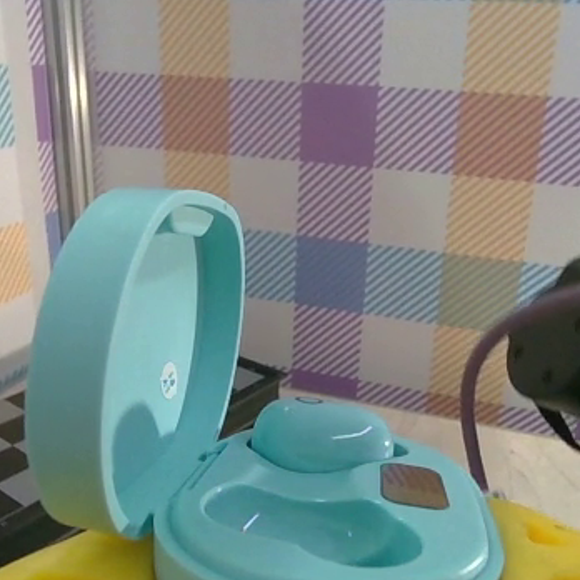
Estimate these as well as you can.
If you cropped inward from the left edge of this photo, which would be cut off first, the light blue earbud at (305, 434) or the lid? The lid.
An arrow in the image starts at the light blue earbud at (305, 434) and ends at the lid. Ignoring vertical movement, which way does it point, right or left? Left.
Going from the top of the image toward the bottom, which do you get to later: the light blue earbud at (305, 434) or the lid? The light blue earbud.
If the screen darkens row by row starting at the top, which of the lid or the light blue earbud at (305, 434) goes dark first? The lid.
